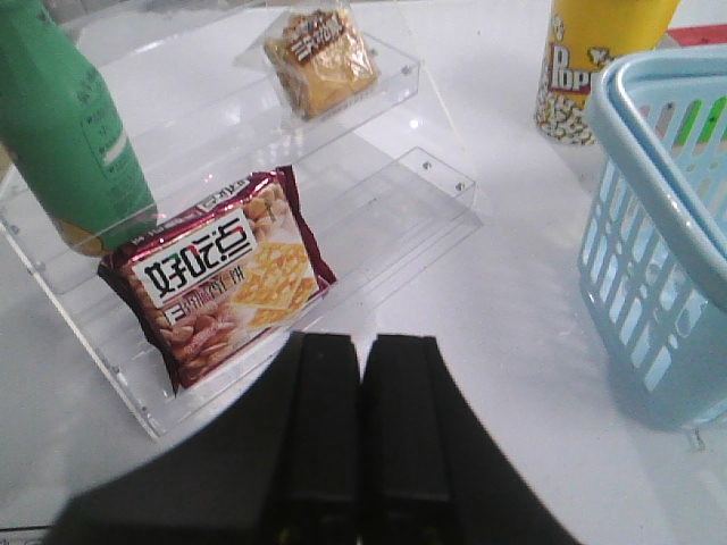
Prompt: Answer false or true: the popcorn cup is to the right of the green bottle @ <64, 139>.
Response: true

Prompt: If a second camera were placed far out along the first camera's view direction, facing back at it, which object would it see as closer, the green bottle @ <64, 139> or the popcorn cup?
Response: the popcorn cup

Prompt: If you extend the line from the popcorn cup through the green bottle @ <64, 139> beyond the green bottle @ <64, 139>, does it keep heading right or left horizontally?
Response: left

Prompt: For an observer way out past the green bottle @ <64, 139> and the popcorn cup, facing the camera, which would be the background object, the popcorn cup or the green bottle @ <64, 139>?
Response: the green bottle

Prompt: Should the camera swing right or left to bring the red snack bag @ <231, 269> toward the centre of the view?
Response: left

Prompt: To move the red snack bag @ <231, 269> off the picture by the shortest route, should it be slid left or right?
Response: left

